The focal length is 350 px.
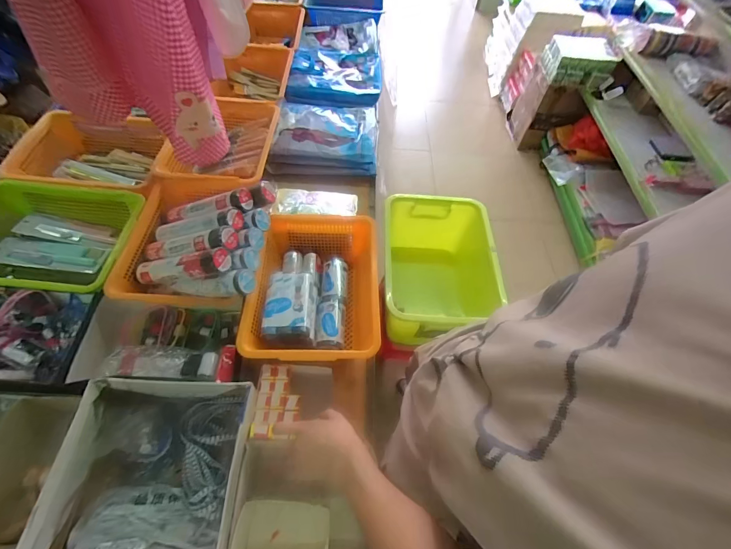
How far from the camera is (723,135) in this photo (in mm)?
1551

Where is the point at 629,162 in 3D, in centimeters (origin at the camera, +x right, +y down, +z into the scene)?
(138.3, -58.9, 182.1)

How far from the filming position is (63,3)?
1.814 feet

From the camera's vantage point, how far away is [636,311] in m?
0.239

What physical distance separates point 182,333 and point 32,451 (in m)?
0.312

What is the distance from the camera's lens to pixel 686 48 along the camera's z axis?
62.77 inches

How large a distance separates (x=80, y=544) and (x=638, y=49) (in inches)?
98.97

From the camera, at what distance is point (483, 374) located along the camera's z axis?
347 millimetres

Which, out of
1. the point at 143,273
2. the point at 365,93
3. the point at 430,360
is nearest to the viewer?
the point at 430,360

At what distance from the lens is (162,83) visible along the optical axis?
2.084 ft

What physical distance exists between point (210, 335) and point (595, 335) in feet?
2.441

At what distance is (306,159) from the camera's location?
1063 mm

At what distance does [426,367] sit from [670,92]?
183.1cm

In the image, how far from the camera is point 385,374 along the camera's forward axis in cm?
138.7

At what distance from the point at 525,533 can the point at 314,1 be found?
82.49 inches

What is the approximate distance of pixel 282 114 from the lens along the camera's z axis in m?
1.126

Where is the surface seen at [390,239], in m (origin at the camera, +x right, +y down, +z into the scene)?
(0.101, -0.141, 1.390)

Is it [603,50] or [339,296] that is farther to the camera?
[603,50]

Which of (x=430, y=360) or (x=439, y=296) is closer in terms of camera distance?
(x=430, y=360)

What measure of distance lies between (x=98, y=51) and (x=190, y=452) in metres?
0.746

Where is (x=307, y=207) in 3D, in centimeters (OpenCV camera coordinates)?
(-15.7, -18.0, 93.3)

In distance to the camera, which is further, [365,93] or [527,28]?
[527,28]

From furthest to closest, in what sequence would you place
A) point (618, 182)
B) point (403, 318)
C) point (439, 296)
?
1. point (618, 182)
2. point (439, 296)
3. point (403, 318)
